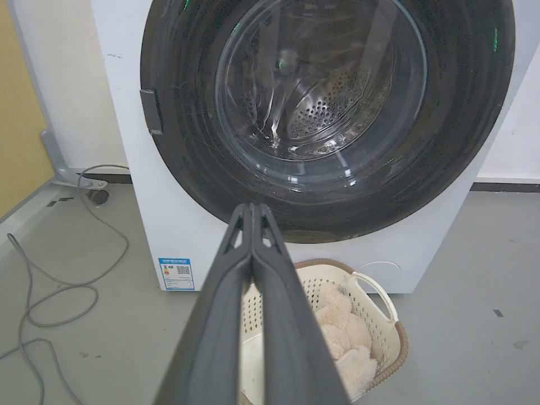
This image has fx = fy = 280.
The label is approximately 7 cm in width.
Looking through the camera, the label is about 64 cm away.
